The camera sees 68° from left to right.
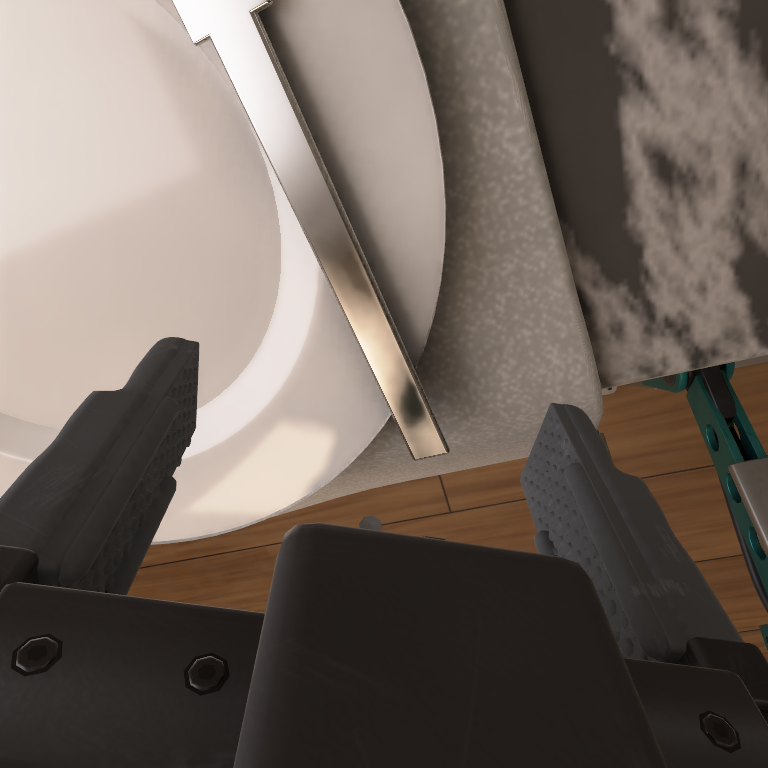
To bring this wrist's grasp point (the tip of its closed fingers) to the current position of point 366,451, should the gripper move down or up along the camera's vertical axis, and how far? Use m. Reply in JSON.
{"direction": "down", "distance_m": 0.020}

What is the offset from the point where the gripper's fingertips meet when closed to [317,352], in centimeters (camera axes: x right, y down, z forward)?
(-2.0, -2.0, 4.6)

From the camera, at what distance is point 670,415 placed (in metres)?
1.103

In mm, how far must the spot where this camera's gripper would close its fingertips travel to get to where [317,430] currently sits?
68

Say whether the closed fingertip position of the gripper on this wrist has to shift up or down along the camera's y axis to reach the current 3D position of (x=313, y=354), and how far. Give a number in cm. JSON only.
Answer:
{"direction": "up", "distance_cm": 1.9}

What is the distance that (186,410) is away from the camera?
0.473ft

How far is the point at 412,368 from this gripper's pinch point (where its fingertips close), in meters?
0.042

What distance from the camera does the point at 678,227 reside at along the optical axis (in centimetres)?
19.7

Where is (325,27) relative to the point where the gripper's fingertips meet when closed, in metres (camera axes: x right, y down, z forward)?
(-0.012, -0.105, -0.005)

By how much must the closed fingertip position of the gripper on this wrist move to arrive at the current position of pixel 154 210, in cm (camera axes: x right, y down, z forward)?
(-7.3, -6.6, 3.1)

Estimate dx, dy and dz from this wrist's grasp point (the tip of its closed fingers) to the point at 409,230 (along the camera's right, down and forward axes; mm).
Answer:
(12, -57, 21)

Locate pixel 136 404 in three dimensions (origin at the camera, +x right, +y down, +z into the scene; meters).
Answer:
(-0.051, 0.004, 0.116)

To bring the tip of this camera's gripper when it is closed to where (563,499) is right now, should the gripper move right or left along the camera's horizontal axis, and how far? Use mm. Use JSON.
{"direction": "right", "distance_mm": 47}

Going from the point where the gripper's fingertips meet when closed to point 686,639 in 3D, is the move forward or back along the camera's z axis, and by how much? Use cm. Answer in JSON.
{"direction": "back", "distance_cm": 6.5}

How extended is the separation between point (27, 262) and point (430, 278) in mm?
142

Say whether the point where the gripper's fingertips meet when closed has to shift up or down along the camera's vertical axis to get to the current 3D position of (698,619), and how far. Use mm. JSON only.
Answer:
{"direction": "down", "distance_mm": 31}

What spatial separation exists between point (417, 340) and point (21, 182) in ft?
0.462

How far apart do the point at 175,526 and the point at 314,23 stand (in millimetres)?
201

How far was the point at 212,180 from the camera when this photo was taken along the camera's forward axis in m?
0.183

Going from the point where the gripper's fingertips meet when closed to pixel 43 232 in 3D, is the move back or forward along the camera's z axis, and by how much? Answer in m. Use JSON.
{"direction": "forward", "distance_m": 0.037}
